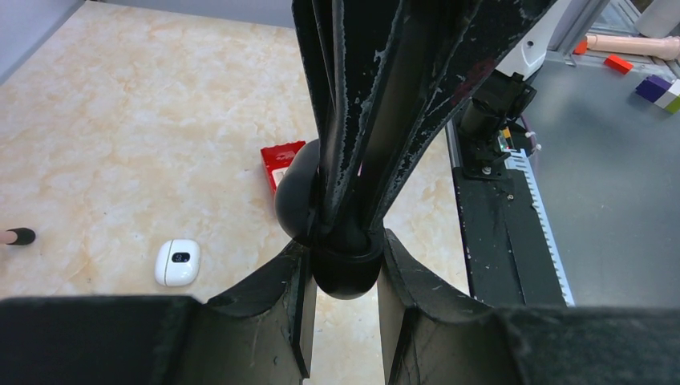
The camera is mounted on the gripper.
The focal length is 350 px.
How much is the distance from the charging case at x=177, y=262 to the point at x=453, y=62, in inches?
The real-world distance between the charging case at x=177, y=262 and the point at x=453, y=62 is approximately 15.1 in.

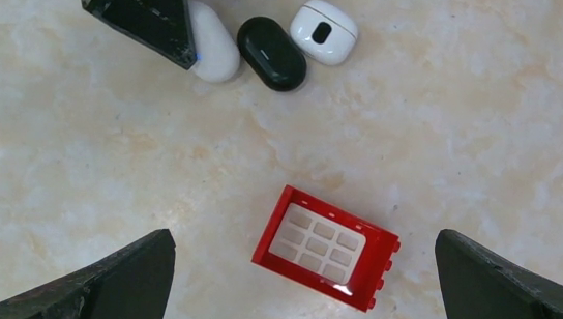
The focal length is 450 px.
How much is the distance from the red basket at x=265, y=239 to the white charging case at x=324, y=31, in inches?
The real-world distance between the red basket at x=265, y=239 and the white charging case at x=324, y=31 is approximately 6.8 in.

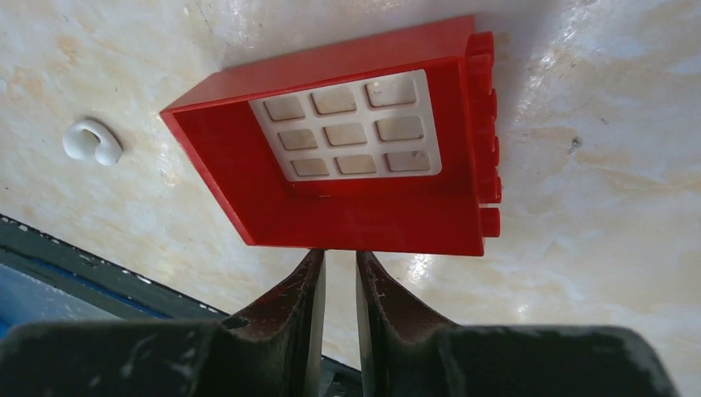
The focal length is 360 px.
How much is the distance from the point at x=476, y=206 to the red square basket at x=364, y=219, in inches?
The real-world distance between the point at x=476, y=206 and the red square basket at x=364, y=219 is approximately 1.9 in.

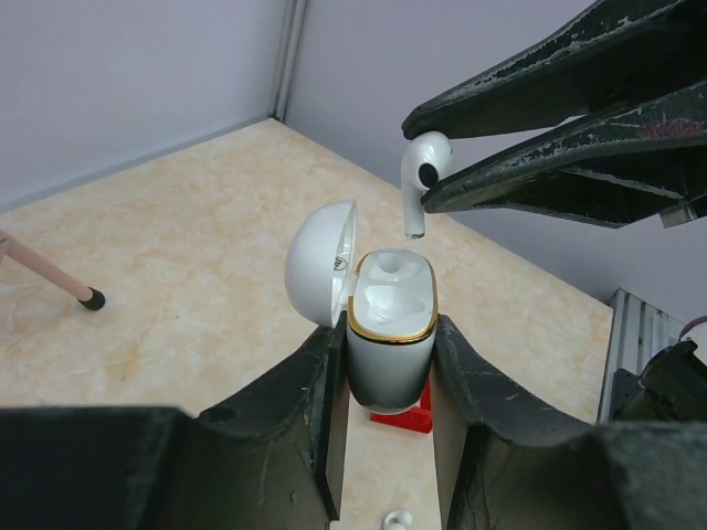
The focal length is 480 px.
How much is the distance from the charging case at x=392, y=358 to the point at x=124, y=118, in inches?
The real-world distance between the charging case at x=392, y=358 and the point at x=124, y=118 is approximately 27.7 in.

